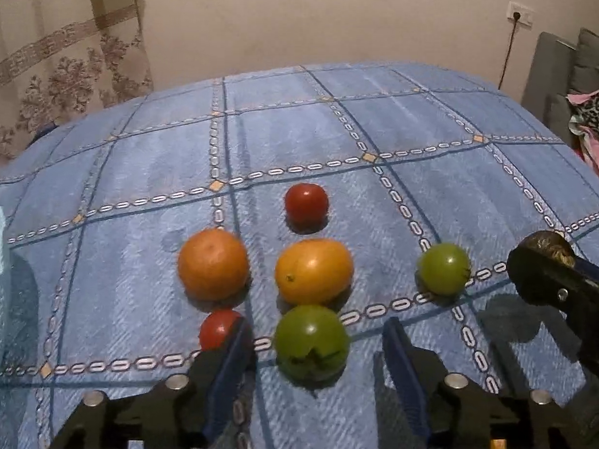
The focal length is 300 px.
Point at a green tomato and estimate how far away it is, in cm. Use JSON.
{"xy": [312, 343], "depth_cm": 11.6}
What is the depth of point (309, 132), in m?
0.265
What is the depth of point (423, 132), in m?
0.268
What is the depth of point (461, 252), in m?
0.151
